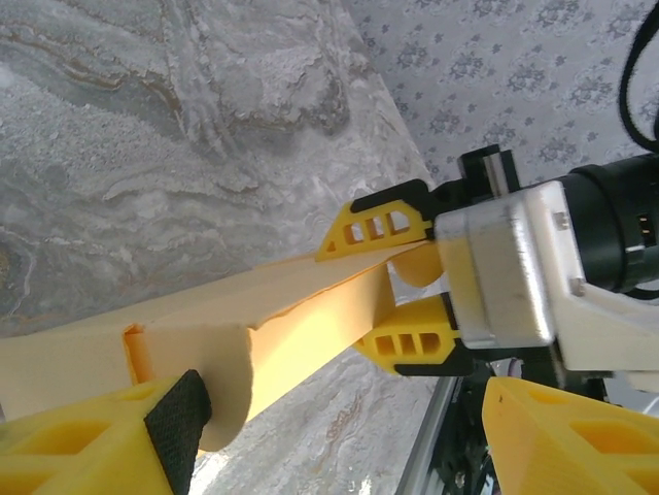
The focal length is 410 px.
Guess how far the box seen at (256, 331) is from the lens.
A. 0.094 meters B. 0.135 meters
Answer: A. 0.094 meters
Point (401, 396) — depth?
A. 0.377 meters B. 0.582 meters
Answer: A. 0.377 meters
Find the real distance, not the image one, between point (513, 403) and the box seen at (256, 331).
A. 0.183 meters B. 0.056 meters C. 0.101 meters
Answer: B. 0.056 meters
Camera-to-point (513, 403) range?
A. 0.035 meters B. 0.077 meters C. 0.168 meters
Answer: B. 0.077 meters
